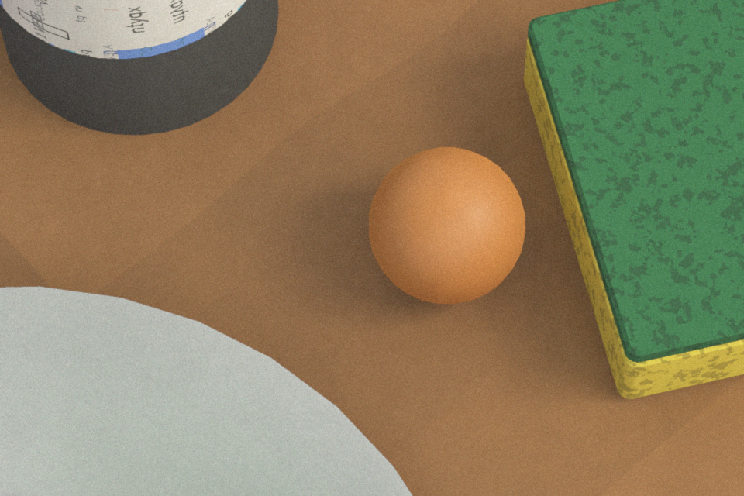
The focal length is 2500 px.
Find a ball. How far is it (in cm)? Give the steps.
Pixel: (446, 225)
Opposite edges: (369, 225), (525, 225)
Apparent size = 525 - 369 = 156 px
Physical size: about 3.9 cm
Depth = focal length * physical size / apparent size = 2500 * 3.9 / 156 = 62.5 cm
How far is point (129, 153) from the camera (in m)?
0.668
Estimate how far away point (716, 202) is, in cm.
62.6
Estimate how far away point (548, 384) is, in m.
0.637
